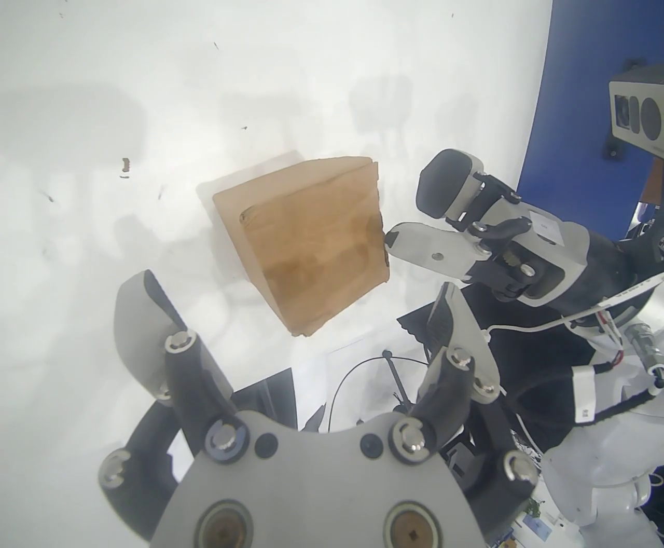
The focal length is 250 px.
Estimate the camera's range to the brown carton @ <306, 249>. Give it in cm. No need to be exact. The depth of the brown carton @ <306, 249> is 13 cm.
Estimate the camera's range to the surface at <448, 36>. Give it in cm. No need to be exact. The depth of the surface at <448, 36> is 22 cm.
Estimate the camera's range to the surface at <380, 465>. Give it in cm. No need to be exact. The depth of the surface at <380, 465> is 5 cm.
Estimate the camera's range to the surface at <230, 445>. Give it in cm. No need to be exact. The depth of the surface at <230, 445> is 6 cm.
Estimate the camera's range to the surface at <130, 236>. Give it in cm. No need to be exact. The depth of the surface at <130, 236> is 15 cm.
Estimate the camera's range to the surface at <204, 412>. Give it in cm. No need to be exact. The depth of the surface at <204, 412> is 6 cm.
